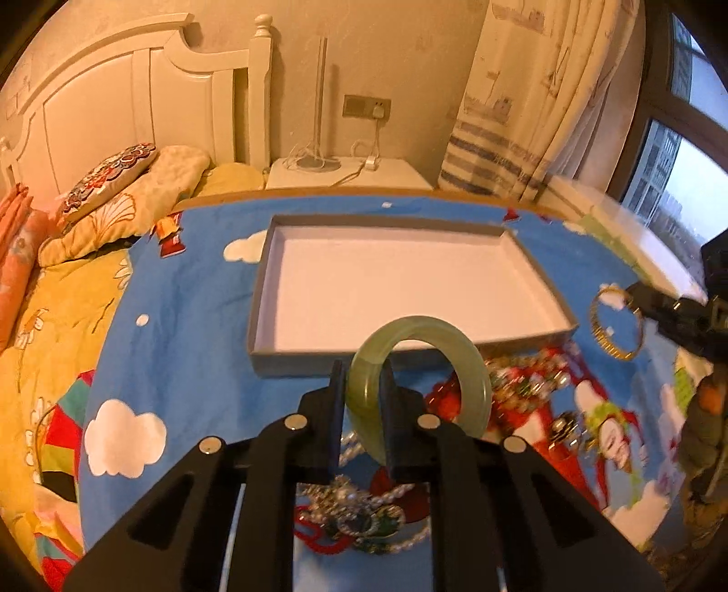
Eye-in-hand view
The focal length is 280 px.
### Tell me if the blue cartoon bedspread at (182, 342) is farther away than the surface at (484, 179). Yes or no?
no

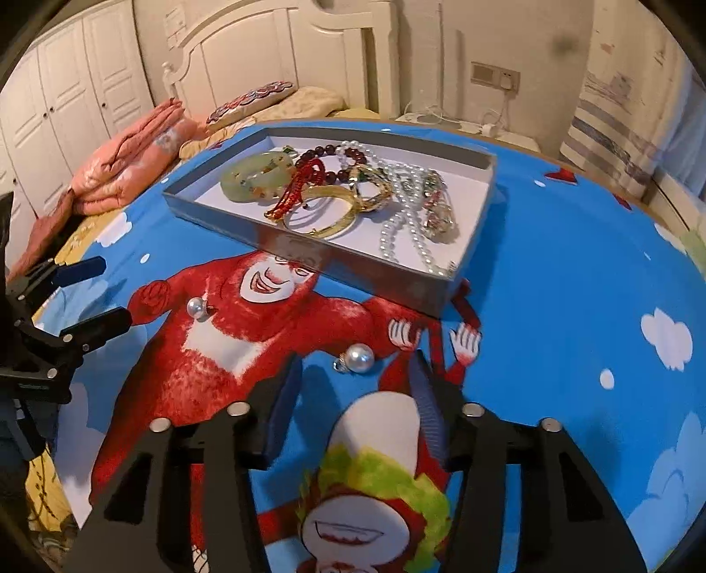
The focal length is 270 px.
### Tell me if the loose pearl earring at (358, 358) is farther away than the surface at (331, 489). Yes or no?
yes

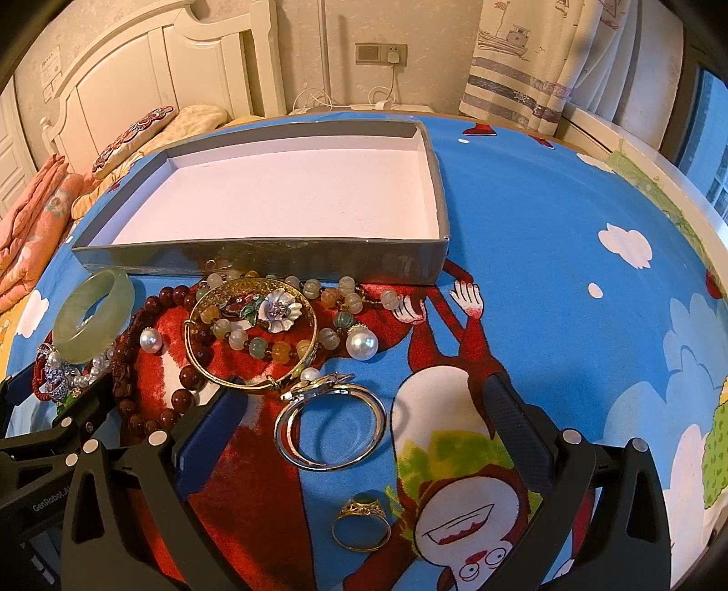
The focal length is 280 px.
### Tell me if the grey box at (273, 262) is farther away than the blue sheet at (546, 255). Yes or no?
no

